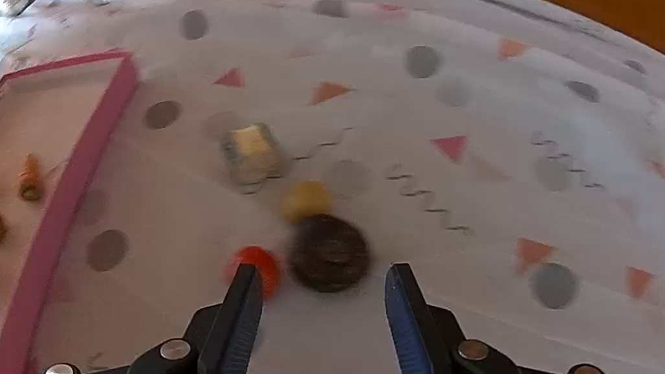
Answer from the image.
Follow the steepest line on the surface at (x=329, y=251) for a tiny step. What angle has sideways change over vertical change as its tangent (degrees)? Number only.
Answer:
83
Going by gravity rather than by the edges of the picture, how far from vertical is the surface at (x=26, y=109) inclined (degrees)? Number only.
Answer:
88
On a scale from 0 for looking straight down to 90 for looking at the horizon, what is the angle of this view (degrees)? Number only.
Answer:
34
